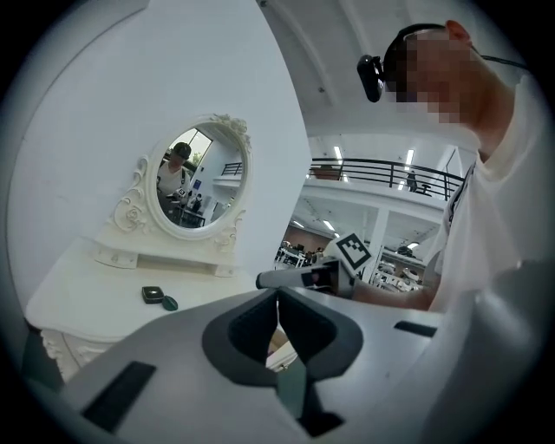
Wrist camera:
> Determine whether the spot at (343, 182) is positioned at a distance of less than 20 ft from the camera. (Y/N)
Y.
> From the camera's point of view, which is nearer: the spot at (371, 210) or the spot at (181, 164)?
spot at (181, 164)
> At what distance from the camera does the spot at (177, 178) appear? Use feet.
1.7
> For this photo, is the spot at (329, 106) or the spot at (340, 289) closer to the camera?
spot at (340, 289)
> What's the depth to the spot at (368, 149)? Use feet.
11.9
